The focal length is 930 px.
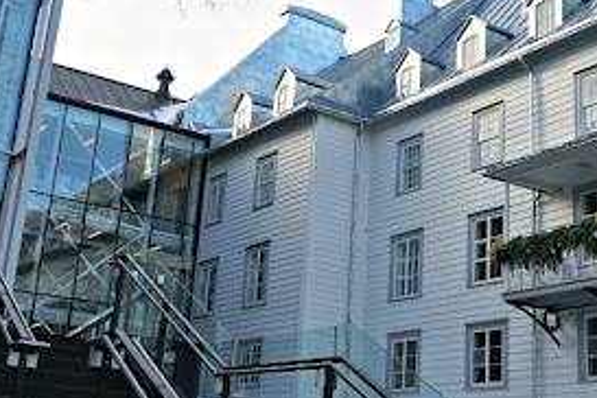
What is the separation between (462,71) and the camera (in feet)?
77.3

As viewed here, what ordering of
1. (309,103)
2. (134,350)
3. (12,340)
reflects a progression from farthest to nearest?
(309,103)
(12,340)
(134,350)

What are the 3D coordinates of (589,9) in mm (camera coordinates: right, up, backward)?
(6570, 4272, -20296)

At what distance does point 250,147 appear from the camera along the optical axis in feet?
95.5

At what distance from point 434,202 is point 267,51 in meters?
13.1

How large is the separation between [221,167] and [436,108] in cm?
923

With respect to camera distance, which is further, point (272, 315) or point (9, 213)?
point (272, 315)

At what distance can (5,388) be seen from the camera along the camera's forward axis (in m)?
8.84

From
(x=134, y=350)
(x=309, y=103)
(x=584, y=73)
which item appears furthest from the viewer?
(x=309, y=103)

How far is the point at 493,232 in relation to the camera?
834 inches

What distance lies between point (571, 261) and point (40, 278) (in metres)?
16.1

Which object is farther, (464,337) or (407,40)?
(407,40)

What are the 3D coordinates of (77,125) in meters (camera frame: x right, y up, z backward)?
(-6.56, 2.23, -28.83)

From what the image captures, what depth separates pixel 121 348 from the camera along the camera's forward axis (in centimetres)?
662

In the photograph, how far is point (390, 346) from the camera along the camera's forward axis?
76.8 feet

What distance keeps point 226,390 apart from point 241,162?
69.9ft

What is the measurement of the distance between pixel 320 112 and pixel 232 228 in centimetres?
527

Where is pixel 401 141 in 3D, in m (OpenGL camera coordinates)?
(2.77, 1.56, -24.83)

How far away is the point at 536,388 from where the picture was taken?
18659 mm

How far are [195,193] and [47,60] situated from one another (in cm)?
1471

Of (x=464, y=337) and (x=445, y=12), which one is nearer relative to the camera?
(x=464, y=337)

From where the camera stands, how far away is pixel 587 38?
761 inches

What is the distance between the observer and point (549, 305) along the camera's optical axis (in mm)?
18130
